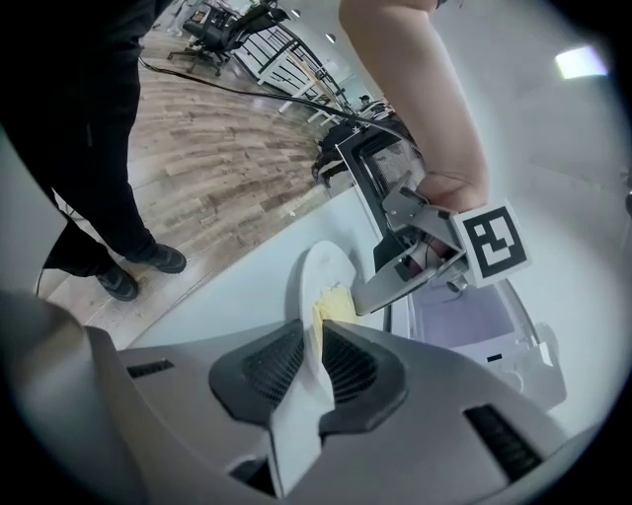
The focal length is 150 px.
Is the camera more than 5.9 cm away from the plate near (318,271)?
Answer:
yes
I'd like the distance from the camera to the surface at (271,249). I need it in cm.
Answer:
approximately 12.0 cm
Give me the direct distance from the surface at (185,306) to the plate near (318,271). I need it in cm.
Answer:
approximately 11.0 cm
I need to know which of the surface at (371,289) and the surface at (437,265) is farther from the camera.
Answer:
the surface at (371,289)
What distance is the surface at (234,185) from the camera at? I need it in cm.
Answer:
approximately 103.3 cm
Checking: how far is the surface at (353,189) from my camera right now? I need it in cm.
Answer:
approximately 38.9 cm
